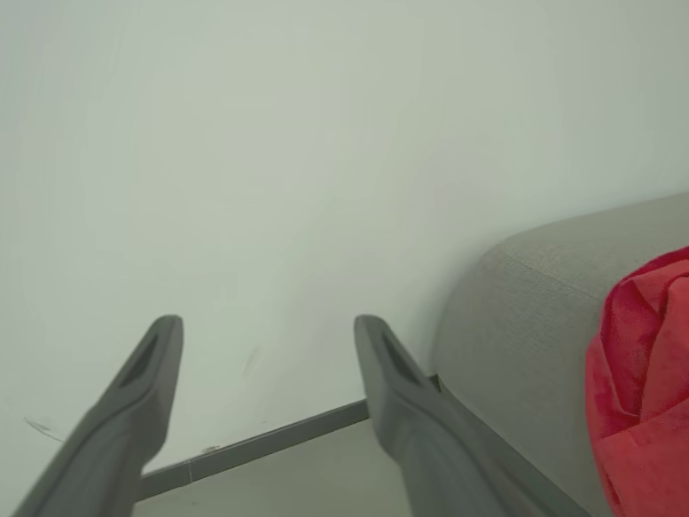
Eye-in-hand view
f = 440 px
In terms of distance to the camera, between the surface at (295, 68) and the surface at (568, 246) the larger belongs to the surface at (568, 246).
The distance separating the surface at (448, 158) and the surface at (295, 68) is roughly 9.4 inches.
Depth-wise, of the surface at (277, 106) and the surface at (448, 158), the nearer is the surface at (277, 106).
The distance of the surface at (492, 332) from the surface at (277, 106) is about 15.0 inches.
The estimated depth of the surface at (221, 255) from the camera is 18.4 inches.
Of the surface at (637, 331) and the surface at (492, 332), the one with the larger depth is the surface at (492, 332).
